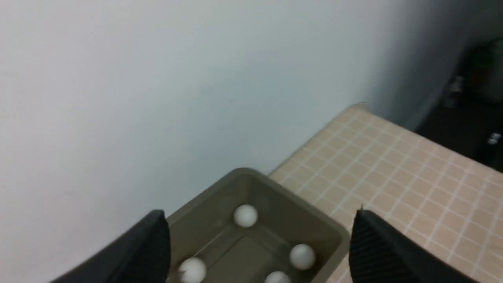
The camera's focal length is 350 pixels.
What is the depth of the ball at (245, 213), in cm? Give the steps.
Physical size ≈ 3.9 cm
Edge pixels: (245, 204), (245, 227)
Size in the image = 227 - 204 = 23 px
Depth = focal length × physical size / size in the image = 350 × 3.9 / 23 = 59.3 cm
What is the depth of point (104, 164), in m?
0.385
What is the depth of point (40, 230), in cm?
36.4
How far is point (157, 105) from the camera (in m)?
0.402
